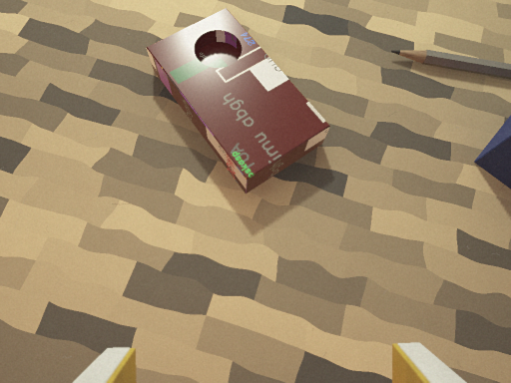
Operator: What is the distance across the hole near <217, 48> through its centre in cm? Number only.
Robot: 2.4
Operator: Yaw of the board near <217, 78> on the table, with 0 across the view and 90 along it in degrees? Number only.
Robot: 54
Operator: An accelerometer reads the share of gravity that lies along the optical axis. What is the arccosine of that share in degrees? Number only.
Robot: 21
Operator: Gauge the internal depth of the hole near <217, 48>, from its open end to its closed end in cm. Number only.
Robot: 0.8
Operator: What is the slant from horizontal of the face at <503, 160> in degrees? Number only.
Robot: 90
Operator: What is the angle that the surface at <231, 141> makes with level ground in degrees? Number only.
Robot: 0
